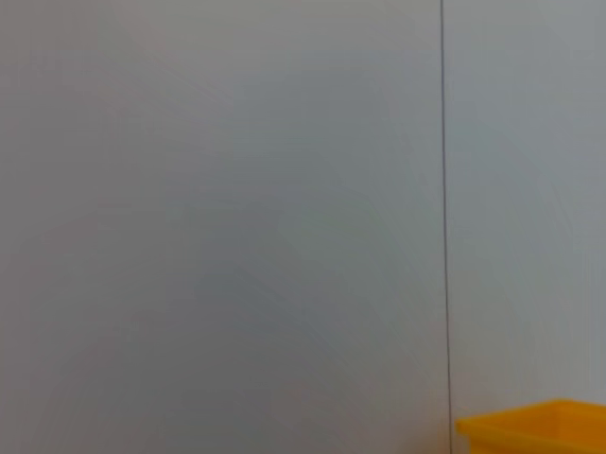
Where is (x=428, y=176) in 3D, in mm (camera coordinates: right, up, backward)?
(111, 45, -575)

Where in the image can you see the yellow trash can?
(550, 437)

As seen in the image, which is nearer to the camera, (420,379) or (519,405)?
(420,379)

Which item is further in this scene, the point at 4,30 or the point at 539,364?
the point at 539,364

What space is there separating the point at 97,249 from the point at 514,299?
1.375ft

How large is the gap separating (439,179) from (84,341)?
0.342m

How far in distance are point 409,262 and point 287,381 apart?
0.157m

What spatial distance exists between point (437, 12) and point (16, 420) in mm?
480

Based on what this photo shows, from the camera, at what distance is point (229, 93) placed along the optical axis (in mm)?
457

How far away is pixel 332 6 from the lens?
0.522 m

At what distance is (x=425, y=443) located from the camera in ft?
1.802

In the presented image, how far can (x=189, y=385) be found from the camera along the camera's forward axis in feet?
1.366

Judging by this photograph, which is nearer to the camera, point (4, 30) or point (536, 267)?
point (4, 30)

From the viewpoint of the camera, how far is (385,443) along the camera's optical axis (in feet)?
1.708

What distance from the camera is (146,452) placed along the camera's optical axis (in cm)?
39.7

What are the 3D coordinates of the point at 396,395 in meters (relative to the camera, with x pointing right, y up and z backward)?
(0.077, -0.139, -0.532)

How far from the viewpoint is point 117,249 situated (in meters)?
0.399

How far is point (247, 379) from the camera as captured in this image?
1.457 feet
